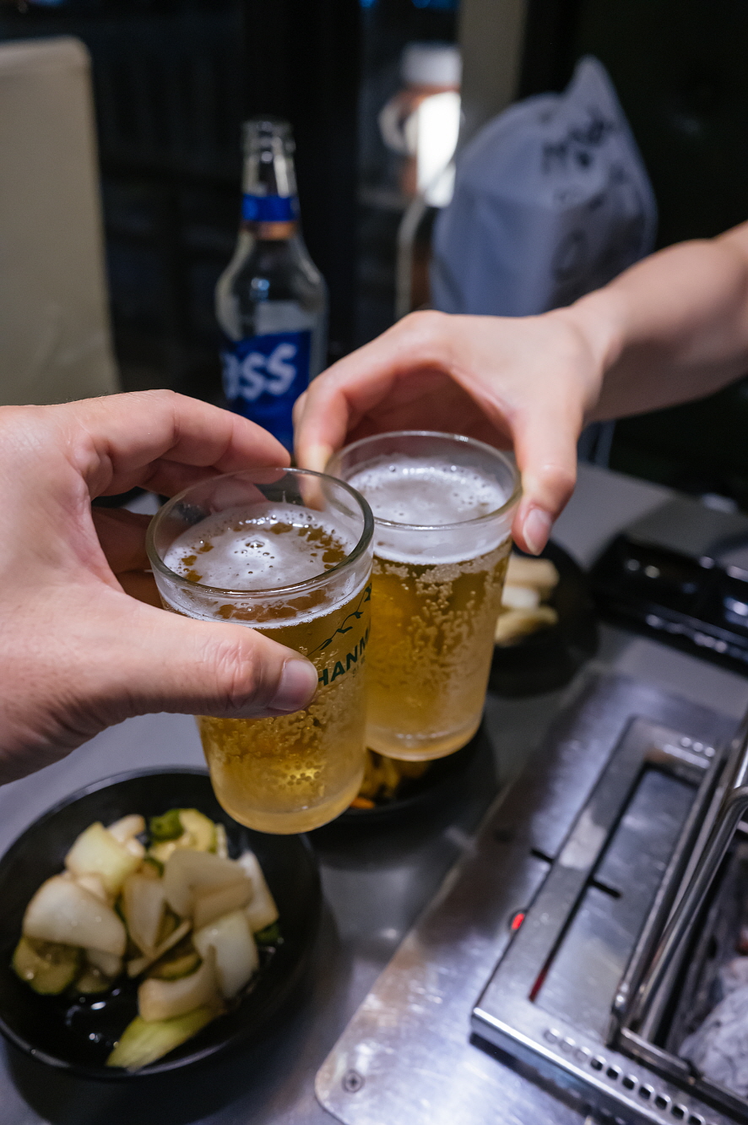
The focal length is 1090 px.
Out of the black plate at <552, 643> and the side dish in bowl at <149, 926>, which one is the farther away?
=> The black plate.
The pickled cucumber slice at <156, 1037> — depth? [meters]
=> Roughly 0.40 m.
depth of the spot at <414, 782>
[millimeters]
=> Roughly 509 mm.
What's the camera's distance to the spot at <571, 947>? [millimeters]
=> Roughly 454 mm.
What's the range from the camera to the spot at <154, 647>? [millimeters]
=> Roughly 334 mm.
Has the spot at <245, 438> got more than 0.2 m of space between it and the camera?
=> Yes.
